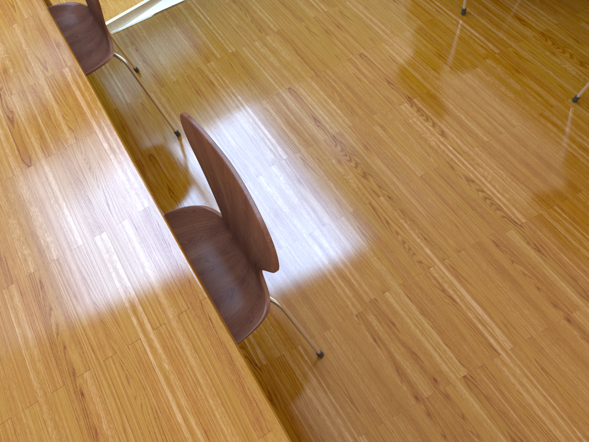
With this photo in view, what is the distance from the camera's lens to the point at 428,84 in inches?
73.0

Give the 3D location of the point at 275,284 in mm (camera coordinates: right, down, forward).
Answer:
(-57, 193, 1559)

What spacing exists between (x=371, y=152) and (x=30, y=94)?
1.04 metres

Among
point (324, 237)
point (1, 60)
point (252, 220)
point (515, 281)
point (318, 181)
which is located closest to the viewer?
point (252, 220)

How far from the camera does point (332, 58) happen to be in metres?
1.98

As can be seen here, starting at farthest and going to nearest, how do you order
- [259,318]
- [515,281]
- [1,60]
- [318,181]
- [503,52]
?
[503,52] → [318,181] → [515,281] → [1,60] → [259,318]

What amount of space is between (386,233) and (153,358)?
3.00 feet

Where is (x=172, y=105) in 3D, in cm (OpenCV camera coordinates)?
(-47, -45, 197)

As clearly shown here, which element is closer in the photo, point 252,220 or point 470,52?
point 252,220

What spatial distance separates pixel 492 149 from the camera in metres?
1.69

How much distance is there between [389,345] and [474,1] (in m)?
1.43

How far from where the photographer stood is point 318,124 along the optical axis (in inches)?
72.2

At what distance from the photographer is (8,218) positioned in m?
1.05

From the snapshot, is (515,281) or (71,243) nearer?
(71,243)

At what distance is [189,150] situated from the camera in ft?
6.08

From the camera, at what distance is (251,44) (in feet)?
6.80

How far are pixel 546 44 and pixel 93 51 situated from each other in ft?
5.20

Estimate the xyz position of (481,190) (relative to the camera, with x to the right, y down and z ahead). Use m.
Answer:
(0.59, -0.10, 1.62)

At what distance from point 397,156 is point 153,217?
38.3 inches

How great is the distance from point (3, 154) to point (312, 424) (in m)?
1.00

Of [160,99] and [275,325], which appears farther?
[160,99]

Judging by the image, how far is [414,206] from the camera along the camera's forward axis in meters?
1.62

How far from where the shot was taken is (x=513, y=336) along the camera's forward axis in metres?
1.39
